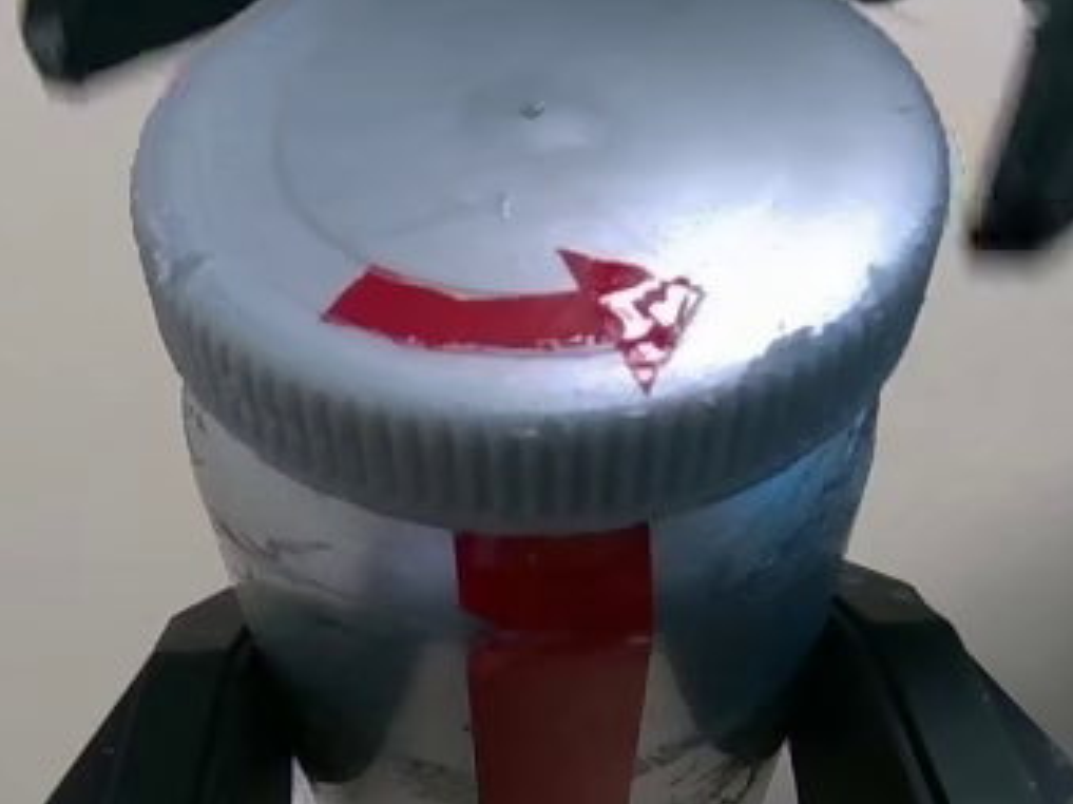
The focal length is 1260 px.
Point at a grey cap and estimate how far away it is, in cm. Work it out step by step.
Position in the image: (539, 229)
Edges: (137, 229), (941, 229)
Size in the image = 941 − 137 = 804 px
Real size ≈ 4.9 cm
Distance from the camera = focal length × real size / size in the image = 1260 × 4.9 / 804 = 7.7 cm
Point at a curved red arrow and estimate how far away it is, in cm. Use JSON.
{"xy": [628, 308], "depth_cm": 7.1}
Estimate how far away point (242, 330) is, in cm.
7.2
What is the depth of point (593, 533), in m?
0.074
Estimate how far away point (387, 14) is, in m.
0.089
